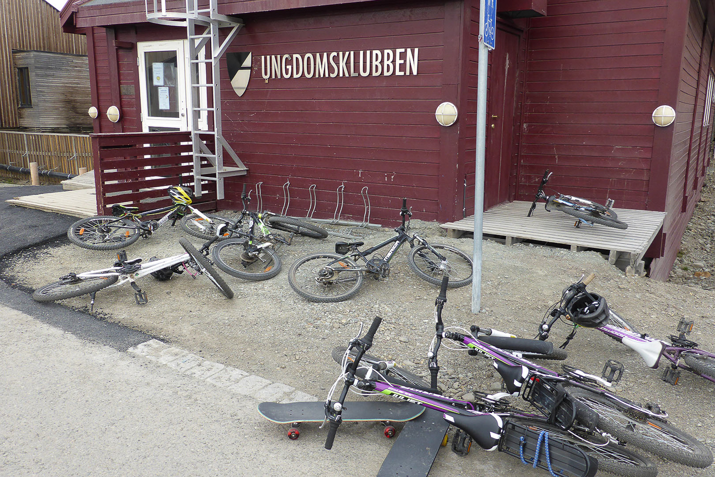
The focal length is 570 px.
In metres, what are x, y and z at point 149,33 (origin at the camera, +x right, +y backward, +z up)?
(-3.59, -9.80, 3.53)

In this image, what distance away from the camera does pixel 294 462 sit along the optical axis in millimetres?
3291

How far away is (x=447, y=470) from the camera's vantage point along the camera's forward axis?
3248 millimetres

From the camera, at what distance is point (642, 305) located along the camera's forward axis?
5543 millimetres

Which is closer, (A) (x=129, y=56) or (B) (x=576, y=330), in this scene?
(B) (x=576, y=330)

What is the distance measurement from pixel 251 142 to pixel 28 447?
639 cm

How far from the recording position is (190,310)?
18.4ft

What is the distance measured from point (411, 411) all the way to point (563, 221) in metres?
5.09

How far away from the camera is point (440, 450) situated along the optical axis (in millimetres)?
3434

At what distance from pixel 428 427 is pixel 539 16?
698 cm

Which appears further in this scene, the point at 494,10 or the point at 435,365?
the point at 494,10

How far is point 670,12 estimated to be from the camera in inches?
299

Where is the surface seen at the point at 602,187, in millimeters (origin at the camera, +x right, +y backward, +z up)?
(3694, -8562, 763)

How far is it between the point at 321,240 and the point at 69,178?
10981 mm

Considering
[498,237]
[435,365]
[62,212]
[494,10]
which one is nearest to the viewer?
[435,365]

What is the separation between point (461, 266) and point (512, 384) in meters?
2.65

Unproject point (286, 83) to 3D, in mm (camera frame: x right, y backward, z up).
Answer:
(-1084, -8609, 2353)

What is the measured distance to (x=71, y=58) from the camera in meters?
19.8

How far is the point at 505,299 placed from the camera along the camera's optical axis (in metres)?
5.65

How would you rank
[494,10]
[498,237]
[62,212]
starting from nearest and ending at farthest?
[494,10] → [498,237] → [62,212]

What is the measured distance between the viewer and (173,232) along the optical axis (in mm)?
8023

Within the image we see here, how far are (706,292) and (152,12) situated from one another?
8.81m

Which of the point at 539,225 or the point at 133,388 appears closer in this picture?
the point at 133,388
